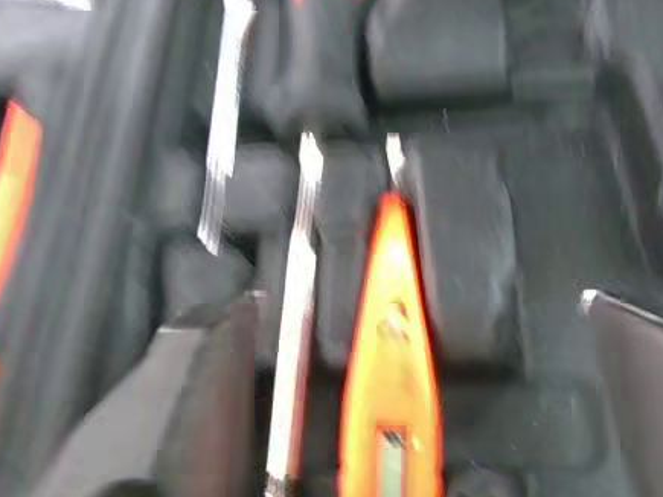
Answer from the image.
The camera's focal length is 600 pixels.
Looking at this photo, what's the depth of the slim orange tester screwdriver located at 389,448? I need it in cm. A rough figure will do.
It's about 10 cm away.
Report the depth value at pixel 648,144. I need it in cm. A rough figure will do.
Roughly 13 cm from the viewpoint.
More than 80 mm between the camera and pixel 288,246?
yes
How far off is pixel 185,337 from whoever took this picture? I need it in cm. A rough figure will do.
That's 11 cm.
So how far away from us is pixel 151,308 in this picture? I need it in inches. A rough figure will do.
Estimated at 5 in.
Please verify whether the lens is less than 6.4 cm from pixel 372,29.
no
